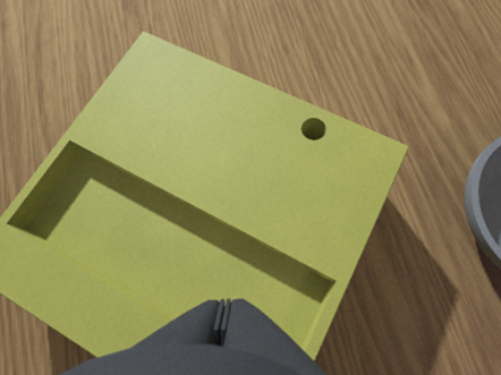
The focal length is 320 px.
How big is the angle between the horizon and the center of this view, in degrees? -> 72
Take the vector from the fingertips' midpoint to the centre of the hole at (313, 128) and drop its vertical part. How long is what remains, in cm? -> 9.5
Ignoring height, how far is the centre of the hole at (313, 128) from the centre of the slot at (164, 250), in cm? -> 9.6
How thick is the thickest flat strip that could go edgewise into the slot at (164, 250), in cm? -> 5.1
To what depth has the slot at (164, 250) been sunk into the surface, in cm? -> 1.3
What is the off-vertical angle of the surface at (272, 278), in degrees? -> 90
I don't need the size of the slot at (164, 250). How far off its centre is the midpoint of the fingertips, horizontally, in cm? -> 4.2
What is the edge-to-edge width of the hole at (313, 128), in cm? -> 1.3
